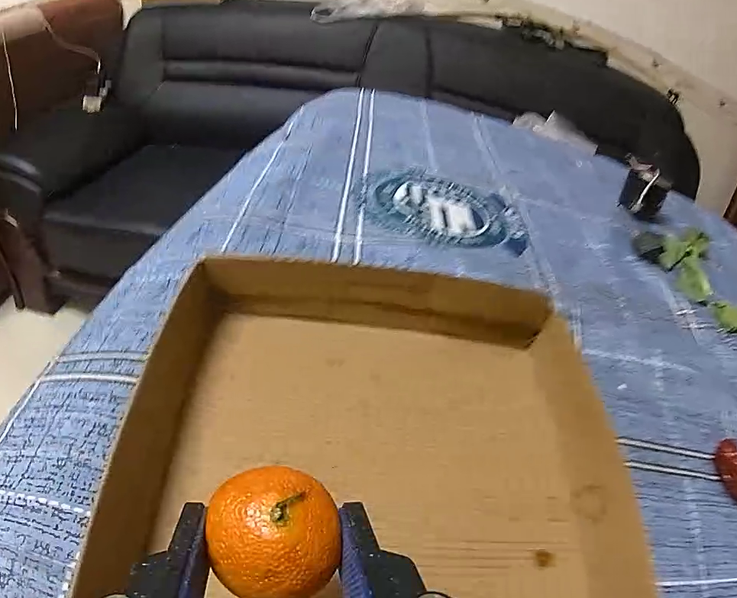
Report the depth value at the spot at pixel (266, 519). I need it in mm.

92 mm.

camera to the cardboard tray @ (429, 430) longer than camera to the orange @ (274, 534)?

Yes.

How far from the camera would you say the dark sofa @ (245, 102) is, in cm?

125 cm.

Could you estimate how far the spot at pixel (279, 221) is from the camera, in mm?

338 mm.

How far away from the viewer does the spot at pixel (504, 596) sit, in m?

0.16 m.

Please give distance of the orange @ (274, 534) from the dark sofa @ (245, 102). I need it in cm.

136 cm.

